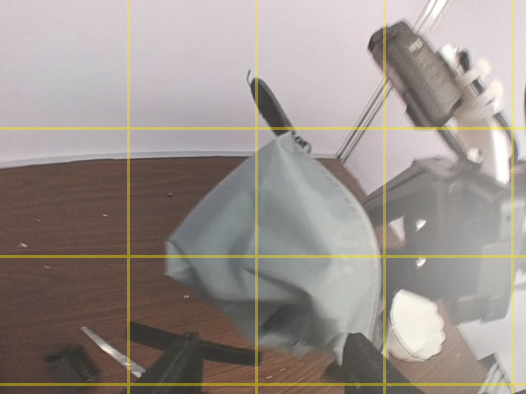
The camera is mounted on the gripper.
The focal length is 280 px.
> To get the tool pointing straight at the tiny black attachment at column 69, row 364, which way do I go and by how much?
I'd say 22.3 centimetres left and 16.2 centimetres down.
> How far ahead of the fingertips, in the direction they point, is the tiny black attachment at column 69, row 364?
Still 5.8 centimetres.
